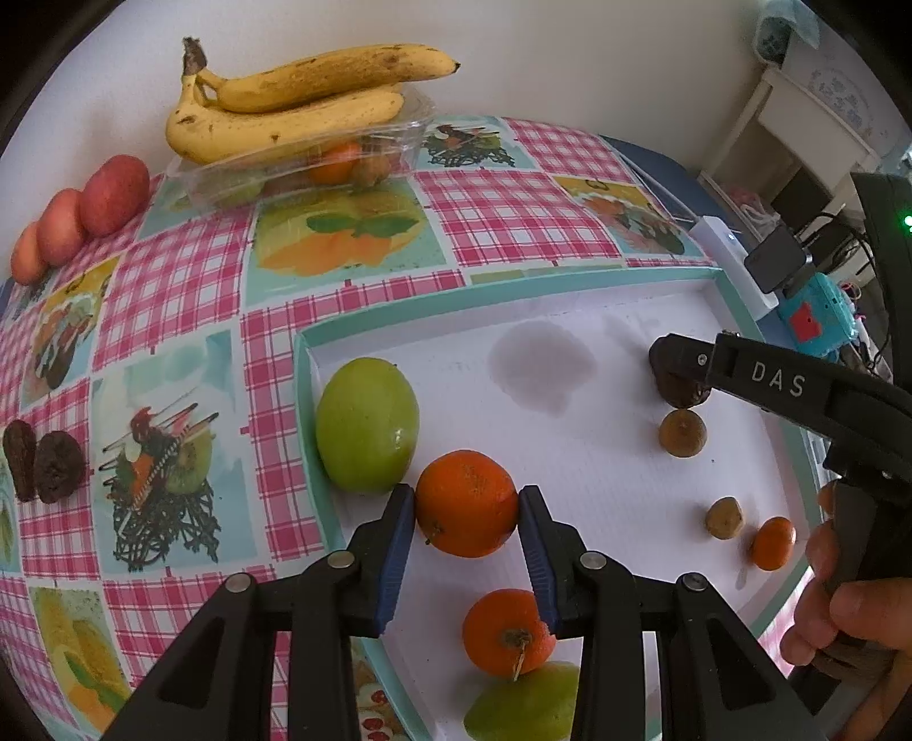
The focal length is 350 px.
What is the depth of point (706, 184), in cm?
38.6
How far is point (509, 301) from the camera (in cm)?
16.5
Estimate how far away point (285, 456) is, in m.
0.140
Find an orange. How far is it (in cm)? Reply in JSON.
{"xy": [508, 642], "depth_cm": 9.8}
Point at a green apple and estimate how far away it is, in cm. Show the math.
Position in the image: (369, 404)
Edge pixels: (367, 357), (367, 492)
Apparent size = 492 − 357 = 135 px
True size ≈ 4.8 cm
Distance = focal length × true size ÷ apparent size = 350 × 4.8 ÷ 135 = 12.4 cm
